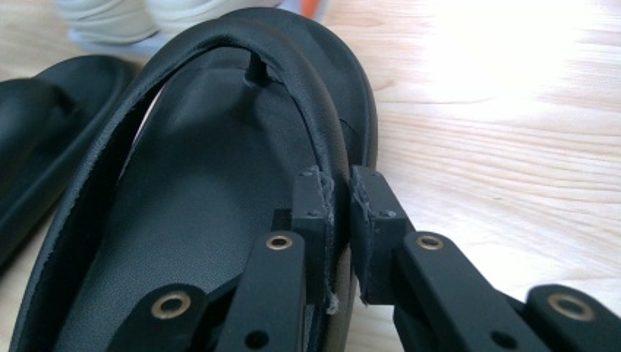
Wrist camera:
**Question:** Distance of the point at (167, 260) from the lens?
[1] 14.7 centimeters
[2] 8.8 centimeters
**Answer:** 1

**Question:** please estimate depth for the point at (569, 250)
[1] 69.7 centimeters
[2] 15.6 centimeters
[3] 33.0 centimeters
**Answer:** 2

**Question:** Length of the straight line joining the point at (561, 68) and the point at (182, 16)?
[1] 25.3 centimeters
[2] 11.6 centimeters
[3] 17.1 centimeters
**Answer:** 1

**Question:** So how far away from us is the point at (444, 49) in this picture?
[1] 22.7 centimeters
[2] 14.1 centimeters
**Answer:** 1

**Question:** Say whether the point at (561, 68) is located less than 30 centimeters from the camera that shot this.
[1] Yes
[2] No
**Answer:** 1

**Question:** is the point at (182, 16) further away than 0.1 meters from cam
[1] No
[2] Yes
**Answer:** 2

